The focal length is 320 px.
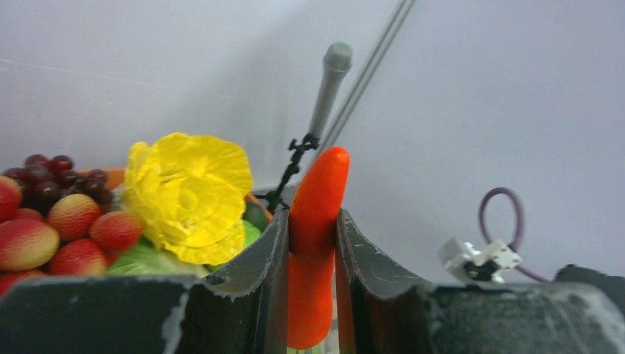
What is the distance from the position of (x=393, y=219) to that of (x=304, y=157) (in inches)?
12.03

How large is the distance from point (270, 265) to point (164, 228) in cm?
24.5

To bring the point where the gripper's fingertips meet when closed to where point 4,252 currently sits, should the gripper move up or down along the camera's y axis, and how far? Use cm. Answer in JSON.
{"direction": "down", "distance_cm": 3.2}

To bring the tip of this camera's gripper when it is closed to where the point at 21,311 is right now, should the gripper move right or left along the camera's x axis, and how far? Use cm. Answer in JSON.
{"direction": "left", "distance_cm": 2.8}

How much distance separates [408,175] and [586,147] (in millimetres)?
357

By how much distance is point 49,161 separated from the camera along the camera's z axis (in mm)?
325

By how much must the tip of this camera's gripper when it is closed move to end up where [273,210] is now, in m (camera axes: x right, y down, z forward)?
(-0.096, 0.054, 0.565)

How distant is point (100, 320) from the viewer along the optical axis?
31 mm

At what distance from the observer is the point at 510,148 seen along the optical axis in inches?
26.78

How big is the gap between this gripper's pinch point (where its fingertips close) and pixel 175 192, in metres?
0.21

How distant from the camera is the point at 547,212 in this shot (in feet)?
2.13

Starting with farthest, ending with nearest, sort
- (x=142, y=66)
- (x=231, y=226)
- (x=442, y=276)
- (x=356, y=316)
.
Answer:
(x=442, y=276), (x=142, y=66), (x=231, y=226), (x=356, y=316)

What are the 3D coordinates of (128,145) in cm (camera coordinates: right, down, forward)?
(-32.1, -5.5, 53.7)

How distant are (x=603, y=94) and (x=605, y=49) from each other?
0.258 feet

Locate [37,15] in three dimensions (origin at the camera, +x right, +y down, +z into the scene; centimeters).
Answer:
(-31.9, -18.5, 36.1)

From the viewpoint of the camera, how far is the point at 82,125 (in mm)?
465

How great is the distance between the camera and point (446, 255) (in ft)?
0.98

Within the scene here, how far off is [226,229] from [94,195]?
146 millimetres

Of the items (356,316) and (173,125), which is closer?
(356,316)

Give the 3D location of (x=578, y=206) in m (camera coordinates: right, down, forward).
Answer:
(0.512, 0.055, 0.619)

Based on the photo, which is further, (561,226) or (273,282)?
(561,226)

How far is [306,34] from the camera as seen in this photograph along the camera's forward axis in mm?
659

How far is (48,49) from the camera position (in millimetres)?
384

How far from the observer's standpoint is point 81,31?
0.40 m

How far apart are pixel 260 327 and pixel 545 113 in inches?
29.88

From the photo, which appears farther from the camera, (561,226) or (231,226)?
(561,226)

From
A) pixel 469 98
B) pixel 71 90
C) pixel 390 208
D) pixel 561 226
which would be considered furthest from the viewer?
pixel 390 208
